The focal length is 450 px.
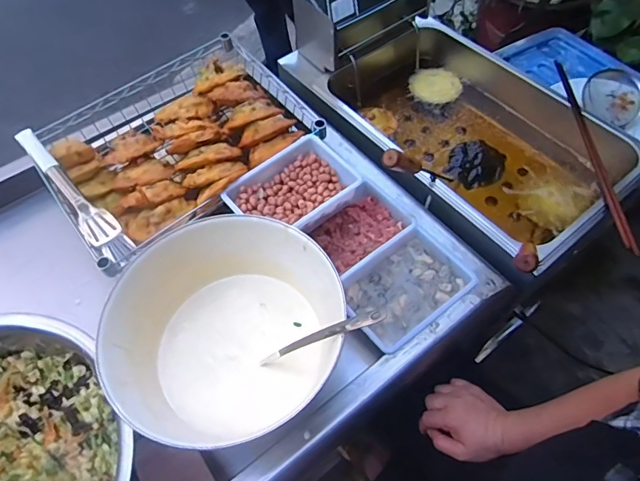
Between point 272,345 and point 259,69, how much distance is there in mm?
501

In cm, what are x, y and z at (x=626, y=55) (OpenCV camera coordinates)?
(88.1, -53.2, 129.1)

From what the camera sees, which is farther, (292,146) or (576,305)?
(576,305)

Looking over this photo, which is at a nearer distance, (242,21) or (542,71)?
(542,71)

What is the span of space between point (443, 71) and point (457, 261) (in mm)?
510

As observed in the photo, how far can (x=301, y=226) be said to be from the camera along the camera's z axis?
0.657 metres

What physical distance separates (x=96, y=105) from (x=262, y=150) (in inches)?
12.15

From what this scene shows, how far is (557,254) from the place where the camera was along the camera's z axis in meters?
0.655

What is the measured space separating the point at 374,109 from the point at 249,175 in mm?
342

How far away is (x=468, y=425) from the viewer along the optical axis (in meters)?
0.597

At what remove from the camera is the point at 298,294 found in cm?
63.1

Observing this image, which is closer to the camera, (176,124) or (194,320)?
(194,320)

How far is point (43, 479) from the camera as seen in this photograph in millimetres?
530

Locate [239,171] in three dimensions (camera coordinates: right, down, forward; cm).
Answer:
(-12.3, -10.5, 68.2)

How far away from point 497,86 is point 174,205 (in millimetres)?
678

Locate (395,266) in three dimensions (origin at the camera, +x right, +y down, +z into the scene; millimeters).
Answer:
(113, 39, 667)

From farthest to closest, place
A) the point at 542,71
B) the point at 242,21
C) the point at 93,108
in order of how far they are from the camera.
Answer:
the point at 242,21, the point at 542,71, the point at 93,108

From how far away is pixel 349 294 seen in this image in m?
0.639

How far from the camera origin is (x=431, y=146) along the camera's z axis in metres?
0.882

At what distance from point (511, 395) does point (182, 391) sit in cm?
106.8

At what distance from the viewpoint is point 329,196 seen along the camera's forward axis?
67.5 centimetres

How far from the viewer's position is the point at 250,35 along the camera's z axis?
8.324ft

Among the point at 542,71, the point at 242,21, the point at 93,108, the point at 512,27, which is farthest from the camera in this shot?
the point at 242,21
